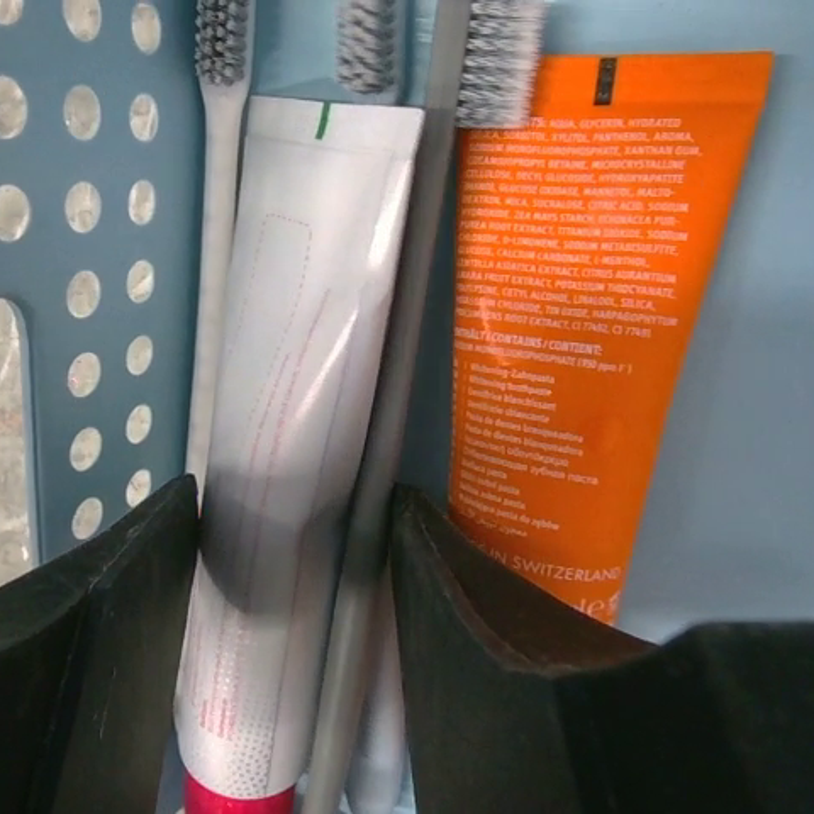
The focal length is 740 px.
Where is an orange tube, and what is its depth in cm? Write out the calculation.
Position in the image: (599, 190)
Edge pixels: (457, 270), (689, 338)
Apparent size = √((689 - 457)² + (338 - 270)²) = 242 px
True size ≈ 3.8 cm
Distance = focal length × true size / apparent size = 740 × 3.8 / 242 = 11.6 cm
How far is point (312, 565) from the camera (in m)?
0.140
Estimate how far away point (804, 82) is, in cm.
11.0
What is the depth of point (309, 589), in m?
0.142
